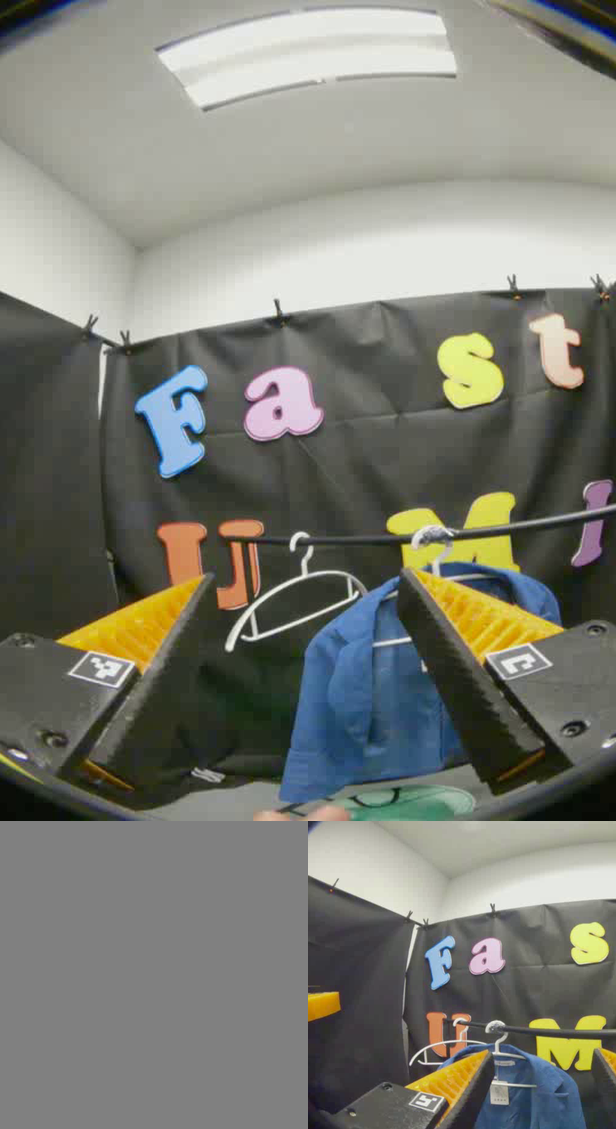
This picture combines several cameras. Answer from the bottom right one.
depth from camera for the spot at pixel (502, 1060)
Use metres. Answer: approximately 0.435 metres
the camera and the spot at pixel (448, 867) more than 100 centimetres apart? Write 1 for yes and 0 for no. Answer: 1
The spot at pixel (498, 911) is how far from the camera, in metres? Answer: approximately 1.145 metres
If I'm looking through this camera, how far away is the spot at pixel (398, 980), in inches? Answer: approximately 45.1 inches
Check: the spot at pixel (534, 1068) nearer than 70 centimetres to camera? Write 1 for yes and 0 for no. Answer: 1
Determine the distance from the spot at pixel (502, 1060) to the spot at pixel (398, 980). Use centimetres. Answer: approximately 87.8 centimetres
